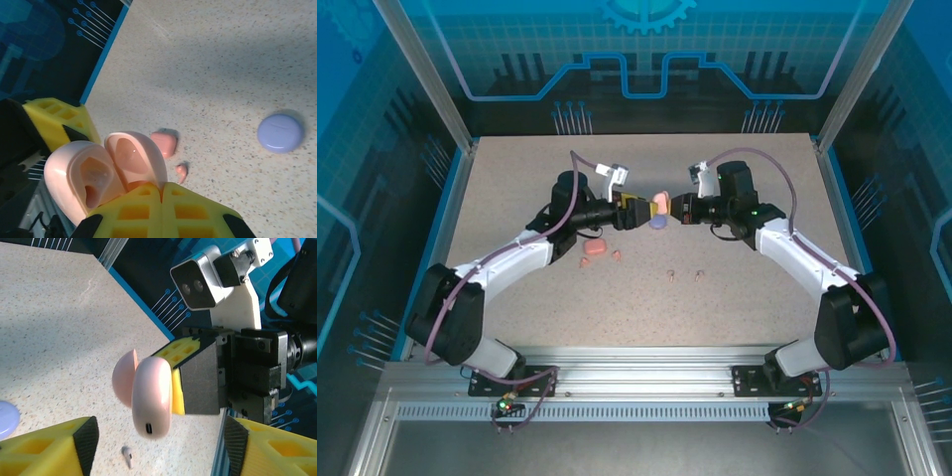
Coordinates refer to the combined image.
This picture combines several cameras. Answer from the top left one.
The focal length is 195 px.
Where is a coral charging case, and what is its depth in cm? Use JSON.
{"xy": [165, 142], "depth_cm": 34.4}
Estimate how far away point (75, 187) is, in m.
0.070
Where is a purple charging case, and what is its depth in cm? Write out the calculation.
Position in the image: (280, 132)
Edges: (281, 113), (281, 153)
Size in pixels = 153 - 113 = 40 px
Actual size ≈ 4.9 cm
Depth = focal length * actual size / size in pixels = 195 * 4.9 / 40 = 23.9 cm
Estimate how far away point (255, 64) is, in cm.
29.9
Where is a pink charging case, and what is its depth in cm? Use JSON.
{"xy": [106, 173], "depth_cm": 8.2}
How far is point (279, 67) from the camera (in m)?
0.275
